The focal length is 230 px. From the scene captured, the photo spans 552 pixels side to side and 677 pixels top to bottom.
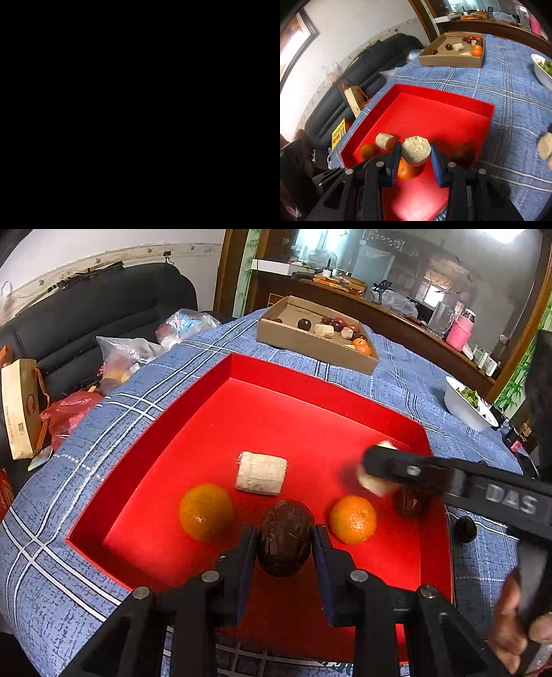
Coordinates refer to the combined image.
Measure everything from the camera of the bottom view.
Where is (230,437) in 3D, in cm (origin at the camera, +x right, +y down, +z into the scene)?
(-3.9, -1.4, 19.8)

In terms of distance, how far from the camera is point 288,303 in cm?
53.7

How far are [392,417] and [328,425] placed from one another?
0.075 meters

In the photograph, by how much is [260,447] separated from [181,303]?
114.1 cm

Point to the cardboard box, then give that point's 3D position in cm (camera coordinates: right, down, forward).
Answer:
[316, 348], at (6.2, -16.6, 33.8)

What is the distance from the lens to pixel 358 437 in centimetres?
23.6

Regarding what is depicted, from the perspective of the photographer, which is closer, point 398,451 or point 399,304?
point 398,451

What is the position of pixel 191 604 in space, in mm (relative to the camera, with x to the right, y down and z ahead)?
(-27, 47, 59)

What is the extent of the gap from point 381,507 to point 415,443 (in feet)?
0.357

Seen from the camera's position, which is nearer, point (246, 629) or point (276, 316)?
point (246, 629)

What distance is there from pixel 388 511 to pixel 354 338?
1.397 feet

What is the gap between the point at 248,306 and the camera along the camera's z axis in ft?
3.515

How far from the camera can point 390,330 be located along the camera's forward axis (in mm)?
738

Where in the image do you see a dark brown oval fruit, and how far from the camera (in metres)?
(284, 543), 0.108 metres

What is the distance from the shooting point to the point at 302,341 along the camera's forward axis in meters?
0.335

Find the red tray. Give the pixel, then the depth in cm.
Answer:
(171, 427), 17.5 cm

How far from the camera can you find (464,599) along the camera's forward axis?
0.412 ft

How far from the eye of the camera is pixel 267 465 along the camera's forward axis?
0.152 m

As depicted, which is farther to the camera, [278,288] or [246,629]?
[278,288]

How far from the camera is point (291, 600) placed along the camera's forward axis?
0.119 metres
